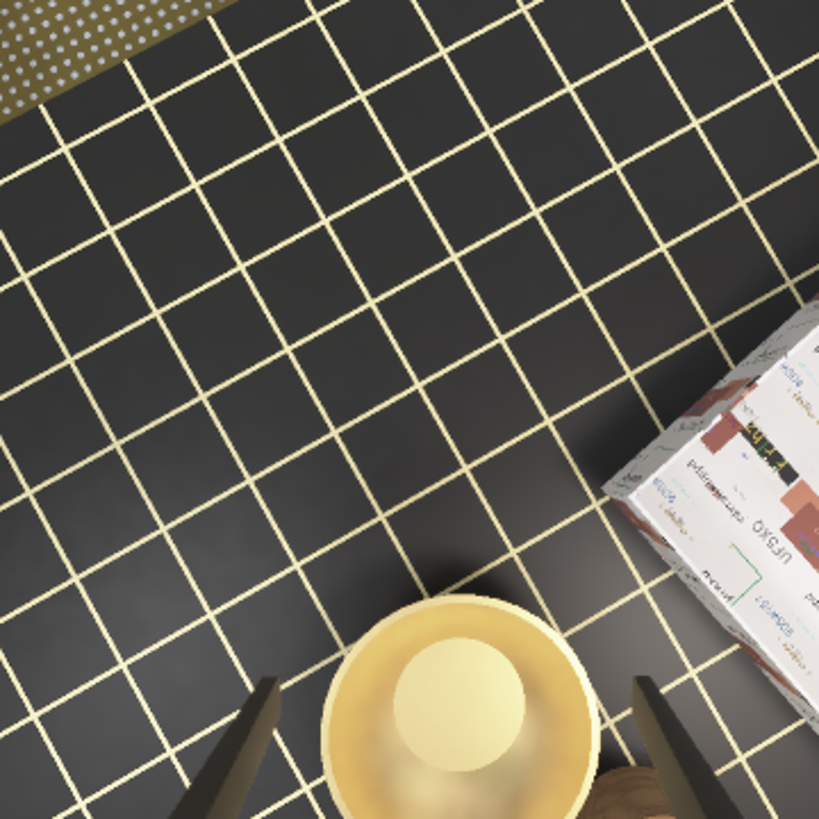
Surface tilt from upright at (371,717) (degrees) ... 46
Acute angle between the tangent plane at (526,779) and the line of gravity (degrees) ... 43
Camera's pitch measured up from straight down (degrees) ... 4
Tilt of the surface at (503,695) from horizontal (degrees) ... 0
